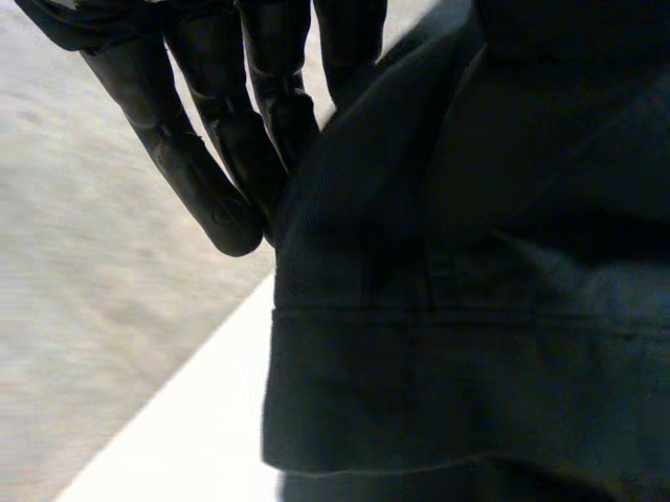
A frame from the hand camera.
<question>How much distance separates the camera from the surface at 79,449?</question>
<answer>roughly 47.0 cm</answer>
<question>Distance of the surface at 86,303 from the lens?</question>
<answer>roughly 48.4 cm</answer>
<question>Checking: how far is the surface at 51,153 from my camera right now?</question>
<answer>roughly 47.2 cm</answer>
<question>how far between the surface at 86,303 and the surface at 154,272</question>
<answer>roughly 8.6 cm</answer>
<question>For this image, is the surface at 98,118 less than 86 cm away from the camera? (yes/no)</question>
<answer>yes</answer>
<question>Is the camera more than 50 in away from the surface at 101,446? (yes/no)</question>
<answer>no</answer>
